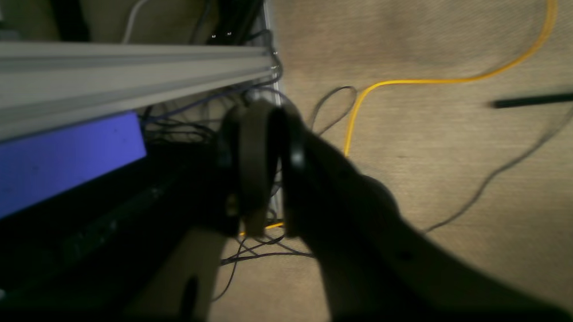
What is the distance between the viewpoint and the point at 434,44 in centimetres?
59.3

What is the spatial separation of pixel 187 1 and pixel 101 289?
73.9 cm

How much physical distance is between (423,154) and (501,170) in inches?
5.78

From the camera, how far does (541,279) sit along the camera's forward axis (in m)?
0.691

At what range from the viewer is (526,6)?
547mm

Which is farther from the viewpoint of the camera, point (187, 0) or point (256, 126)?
point (187, 0)

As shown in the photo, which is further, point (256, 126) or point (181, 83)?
point (181, 83)

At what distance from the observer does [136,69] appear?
0.273m

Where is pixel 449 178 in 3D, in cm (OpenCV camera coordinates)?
(33.4, 3.5, 66.6)

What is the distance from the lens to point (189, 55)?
0.343 meters

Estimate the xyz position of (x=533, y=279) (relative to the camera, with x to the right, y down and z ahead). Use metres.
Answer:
(0.517, 0.247, 0.695)

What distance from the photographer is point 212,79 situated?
392 millimetres

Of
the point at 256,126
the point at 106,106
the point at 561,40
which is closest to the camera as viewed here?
the point at 256,126

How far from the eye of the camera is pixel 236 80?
44.8cm

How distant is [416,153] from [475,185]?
13.2 centimetres

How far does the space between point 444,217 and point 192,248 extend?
725 millimetres

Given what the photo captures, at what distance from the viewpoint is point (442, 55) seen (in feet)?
1.960

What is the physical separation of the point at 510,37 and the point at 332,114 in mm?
343

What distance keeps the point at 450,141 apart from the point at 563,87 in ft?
0.658

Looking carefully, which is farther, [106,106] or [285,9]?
[285,9]

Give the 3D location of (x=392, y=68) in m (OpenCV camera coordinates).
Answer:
(0.207, -0.183, 0.621)

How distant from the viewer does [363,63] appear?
2.062ft

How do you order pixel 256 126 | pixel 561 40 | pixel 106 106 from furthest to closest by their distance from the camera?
pixel 561 40, pixel 106 106, pixel 256 126
